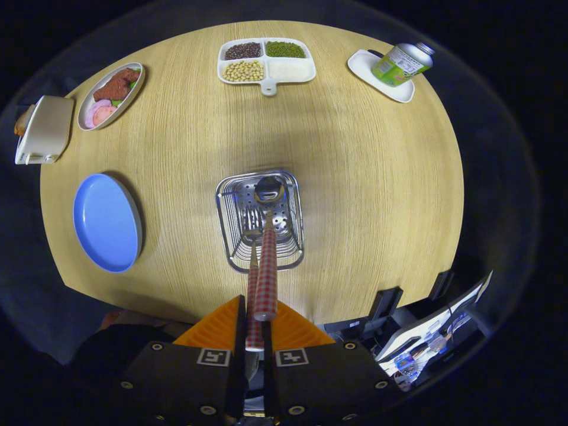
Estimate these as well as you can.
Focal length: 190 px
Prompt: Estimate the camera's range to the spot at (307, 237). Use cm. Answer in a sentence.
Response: The spot at (307, 237) lies at roughly 28.1 centimetres from the camera.

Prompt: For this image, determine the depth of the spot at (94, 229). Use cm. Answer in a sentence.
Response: The distance from the camera to the spot at (94, 229) is 24.8 centimetres.

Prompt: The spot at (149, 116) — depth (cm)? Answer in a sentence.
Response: The distance from the camera to the spot at (149, 116) is 23.3 centimetres.

